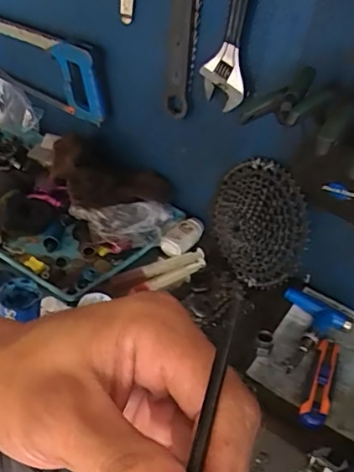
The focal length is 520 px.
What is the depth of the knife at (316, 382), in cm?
70.0
